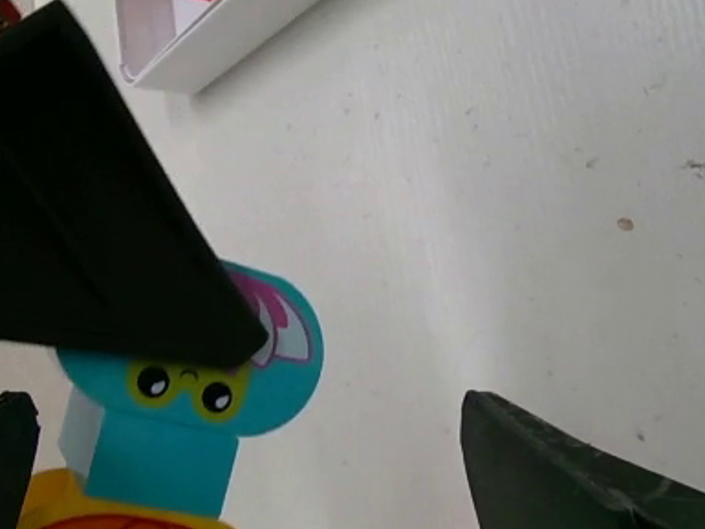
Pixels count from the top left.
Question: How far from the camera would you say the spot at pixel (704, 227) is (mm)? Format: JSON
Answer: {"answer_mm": 232}

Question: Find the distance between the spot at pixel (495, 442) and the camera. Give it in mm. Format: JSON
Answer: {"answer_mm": 130}

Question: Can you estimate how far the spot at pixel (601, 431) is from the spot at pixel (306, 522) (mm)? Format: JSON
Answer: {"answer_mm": 176}

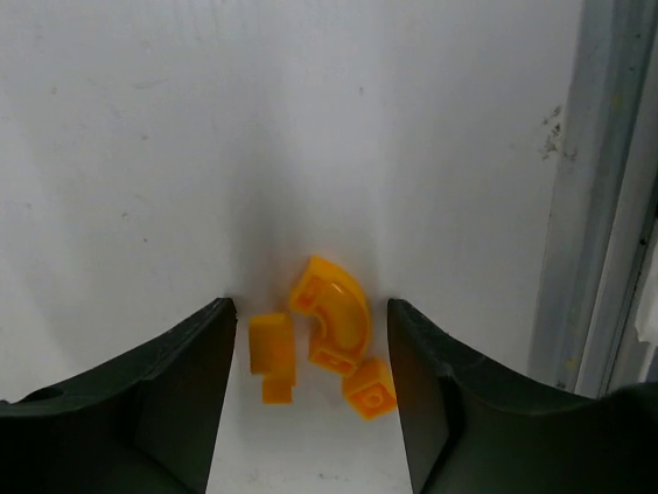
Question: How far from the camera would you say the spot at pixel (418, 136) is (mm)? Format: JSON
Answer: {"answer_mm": 123}

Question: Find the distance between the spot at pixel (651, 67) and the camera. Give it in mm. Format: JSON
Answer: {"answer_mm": 115}

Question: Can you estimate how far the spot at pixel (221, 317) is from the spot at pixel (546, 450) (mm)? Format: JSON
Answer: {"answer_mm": 103}

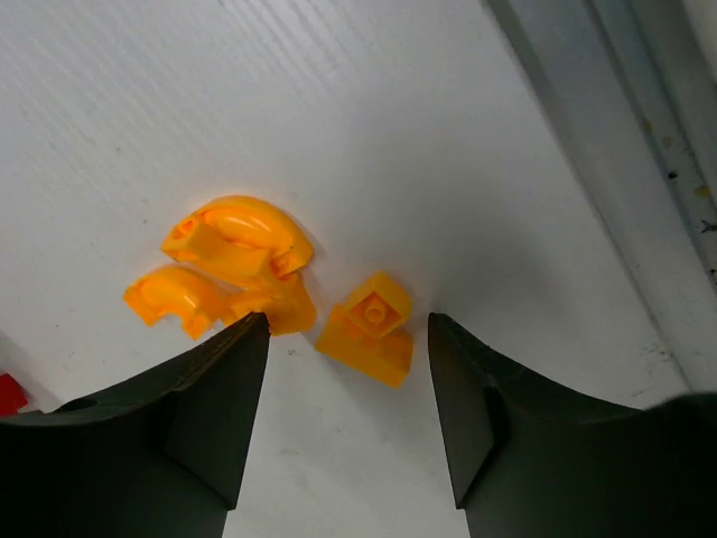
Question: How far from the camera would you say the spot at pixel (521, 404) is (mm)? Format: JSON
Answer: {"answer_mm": 72}

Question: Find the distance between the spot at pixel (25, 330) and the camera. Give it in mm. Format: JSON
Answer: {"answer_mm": 200}

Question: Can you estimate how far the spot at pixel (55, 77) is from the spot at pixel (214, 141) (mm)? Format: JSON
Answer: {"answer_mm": 53}

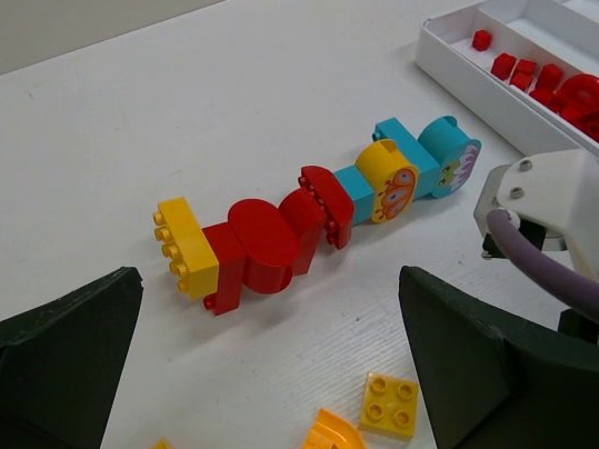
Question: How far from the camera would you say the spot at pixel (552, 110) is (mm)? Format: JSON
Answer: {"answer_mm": 409}

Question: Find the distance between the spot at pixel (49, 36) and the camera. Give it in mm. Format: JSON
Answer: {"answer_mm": 508}

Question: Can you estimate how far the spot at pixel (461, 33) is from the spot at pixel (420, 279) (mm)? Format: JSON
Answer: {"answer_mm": 457}

